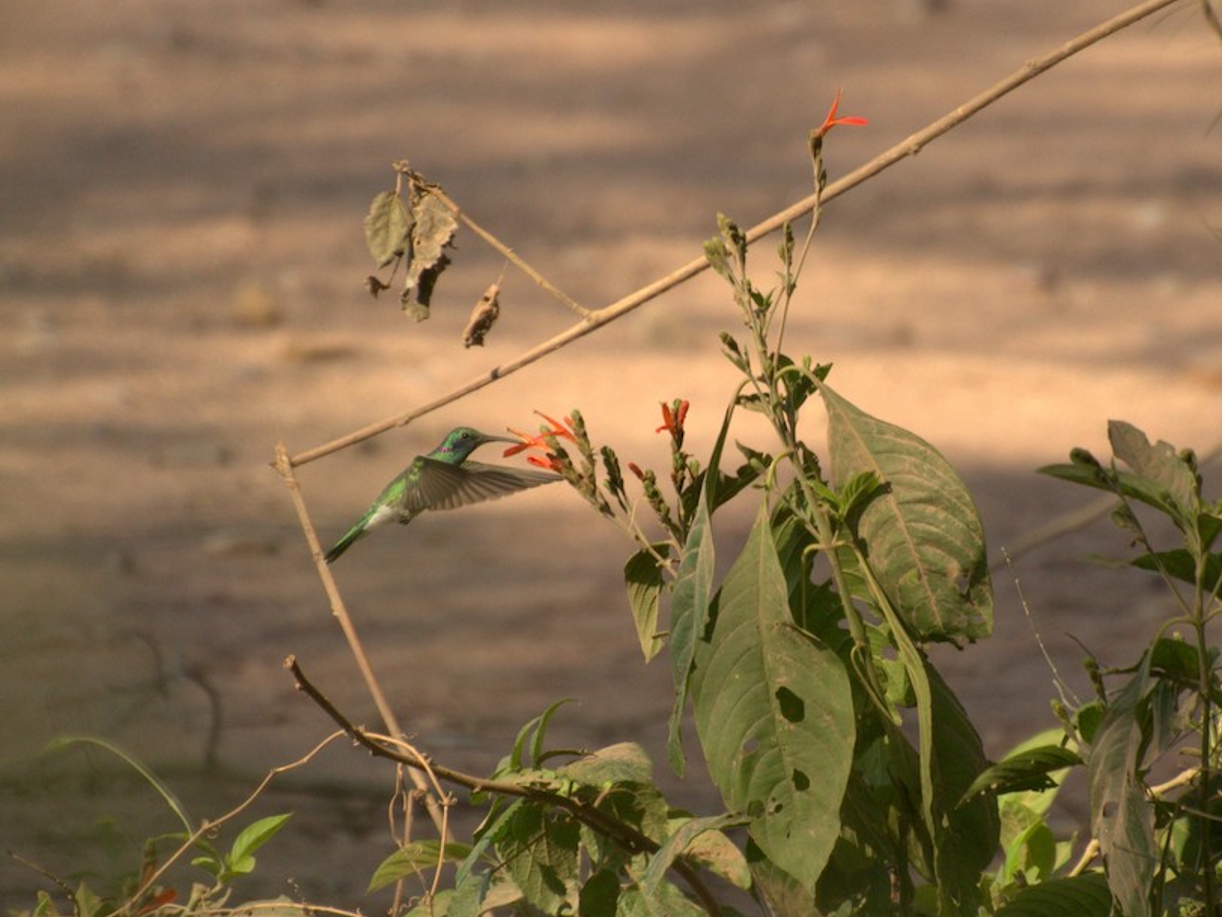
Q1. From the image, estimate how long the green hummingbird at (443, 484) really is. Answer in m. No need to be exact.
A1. 0.1 metres

